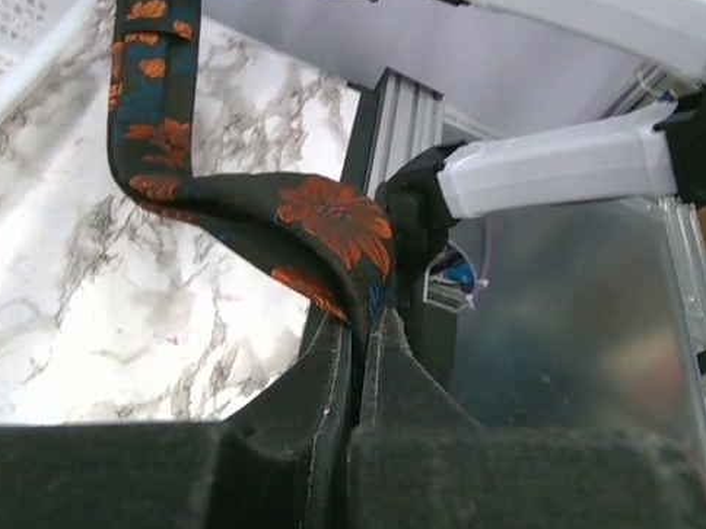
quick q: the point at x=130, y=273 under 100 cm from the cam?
yes

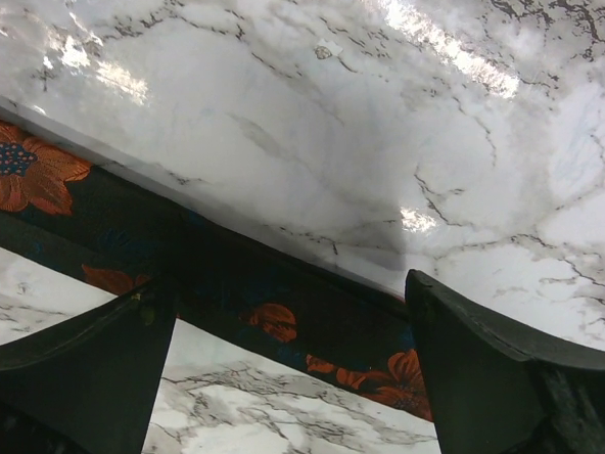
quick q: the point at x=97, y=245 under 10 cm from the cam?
no

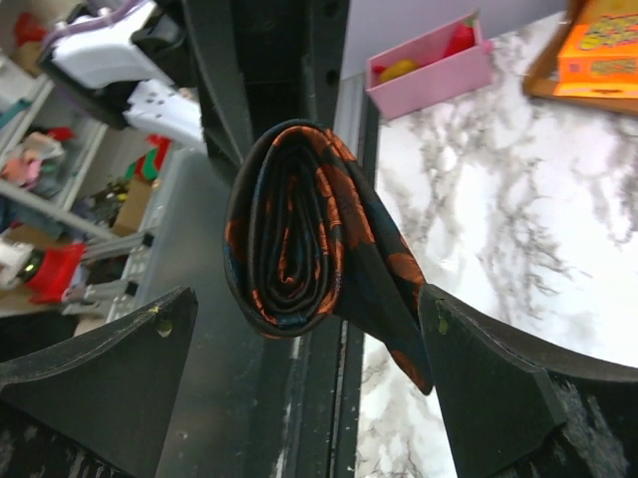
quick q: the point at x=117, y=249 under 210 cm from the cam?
yes

